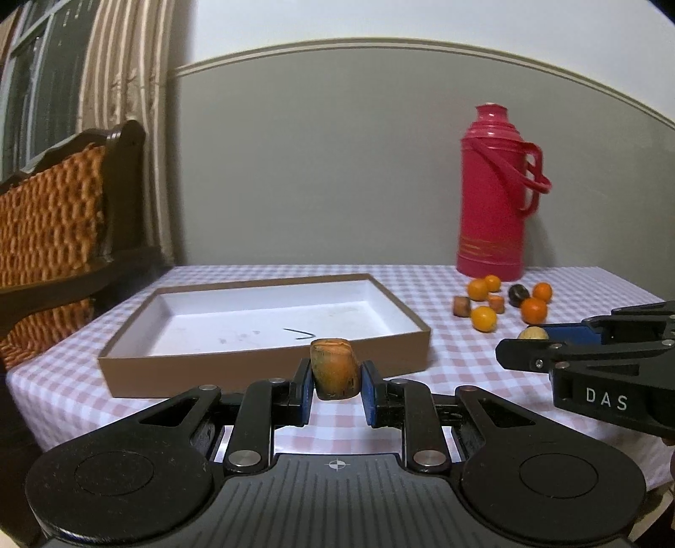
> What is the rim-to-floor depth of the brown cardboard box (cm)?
4.4 cm
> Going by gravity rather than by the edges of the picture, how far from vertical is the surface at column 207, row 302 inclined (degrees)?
4°
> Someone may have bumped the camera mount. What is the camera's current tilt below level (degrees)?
16°
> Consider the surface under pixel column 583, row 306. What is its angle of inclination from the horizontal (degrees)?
0°
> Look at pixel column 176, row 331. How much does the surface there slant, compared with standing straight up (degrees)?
89°
